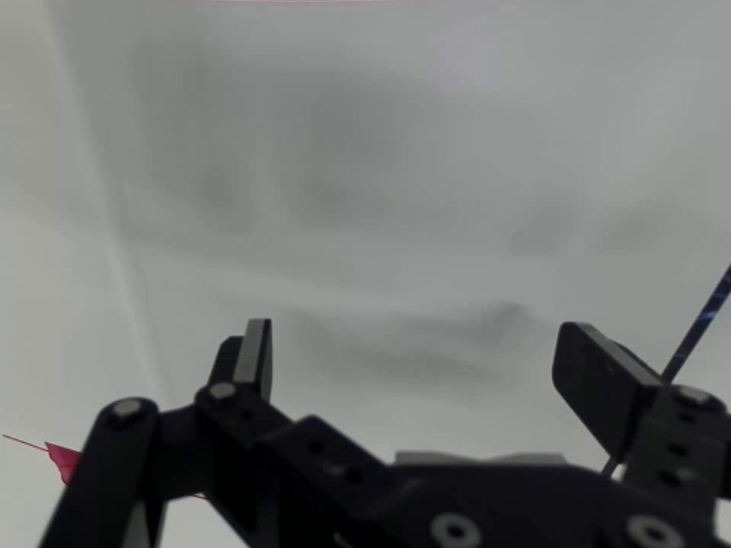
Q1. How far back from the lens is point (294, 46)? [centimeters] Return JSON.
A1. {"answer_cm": 13.7}

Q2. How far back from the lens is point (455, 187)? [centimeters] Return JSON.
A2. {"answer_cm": 16.3}

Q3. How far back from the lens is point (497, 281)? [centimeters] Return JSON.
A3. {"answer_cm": 18.3}

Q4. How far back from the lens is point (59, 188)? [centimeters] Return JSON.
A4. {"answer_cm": 17.1}

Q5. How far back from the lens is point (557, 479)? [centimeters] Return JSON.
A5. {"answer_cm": 8.6}

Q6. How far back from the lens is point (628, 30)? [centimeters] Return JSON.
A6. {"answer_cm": 13.7}

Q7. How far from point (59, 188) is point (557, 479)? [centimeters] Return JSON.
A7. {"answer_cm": 17.2}

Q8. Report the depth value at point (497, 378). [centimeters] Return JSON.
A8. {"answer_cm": 21.3}

